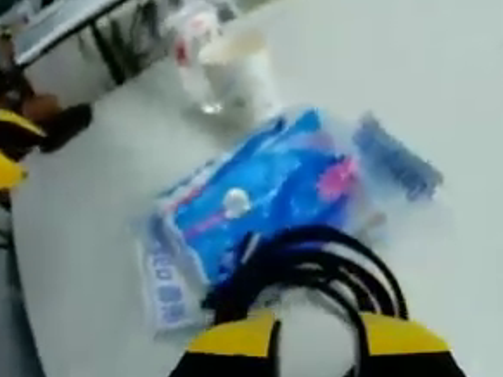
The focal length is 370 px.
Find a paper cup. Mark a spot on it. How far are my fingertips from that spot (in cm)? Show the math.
Where the fingertips would meet: at (336, 302), depth: about 12.8 cm
Paper cup: at (237, 63), depth: about 29.8 cm
Ahead = object depth - fingertip depth = 29.8 - 12.8 = 17.0 cm
Right of the fingertips: about -6.9 cm
Down from the fingertips: about -13.1 cm
Distance = sqrt(ahead^2 + right^2 + down^2) = sqrt(17.0^2 + (-6.9)^2 + (-13.1)^2) = 22.5 cm
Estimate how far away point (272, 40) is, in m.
0.520
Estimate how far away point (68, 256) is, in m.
0.276
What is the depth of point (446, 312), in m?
0.184
